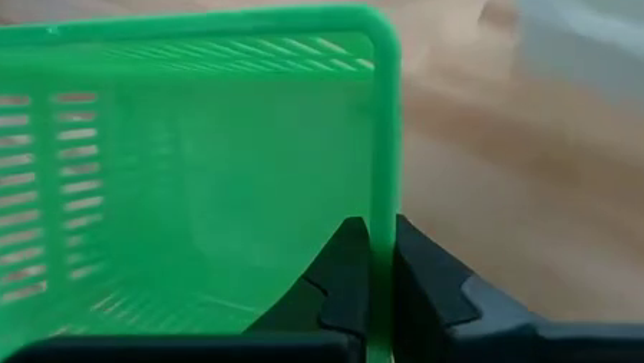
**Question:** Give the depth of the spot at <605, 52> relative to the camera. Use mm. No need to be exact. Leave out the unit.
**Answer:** 228

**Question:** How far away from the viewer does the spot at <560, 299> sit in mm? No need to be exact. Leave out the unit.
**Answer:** 271

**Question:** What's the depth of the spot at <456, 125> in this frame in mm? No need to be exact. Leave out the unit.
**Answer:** 311

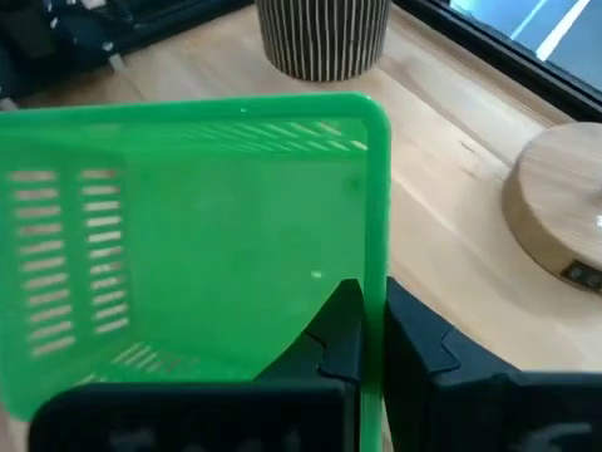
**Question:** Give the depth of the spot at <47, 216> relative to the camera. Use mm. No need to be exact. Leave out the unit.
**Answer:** 156

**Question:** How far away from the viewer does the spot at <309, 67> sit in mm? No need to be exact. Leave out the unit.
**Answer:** 398

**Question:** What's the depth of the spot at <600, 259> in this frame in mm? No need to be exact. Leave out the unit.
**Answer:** 254

